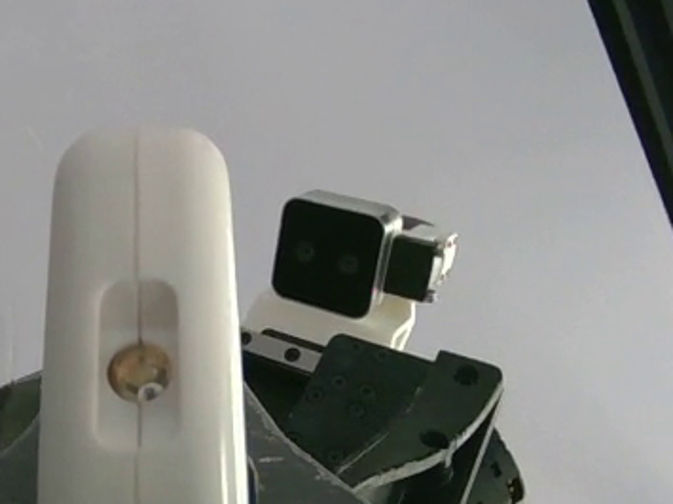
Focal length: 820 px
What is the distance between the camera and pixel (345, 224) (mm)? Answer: 316 millimetres
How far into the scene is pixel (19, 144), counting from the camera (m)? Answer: 0.716 metres
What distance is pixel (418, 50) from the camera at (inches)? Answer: 33.5 inches
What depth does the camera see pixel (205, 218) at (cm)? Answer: 7.6 centimetres
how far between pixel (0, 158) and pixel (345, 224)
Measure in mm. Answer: 505 millimetres
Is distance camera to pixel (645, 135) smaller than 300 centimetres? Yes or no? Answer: yes
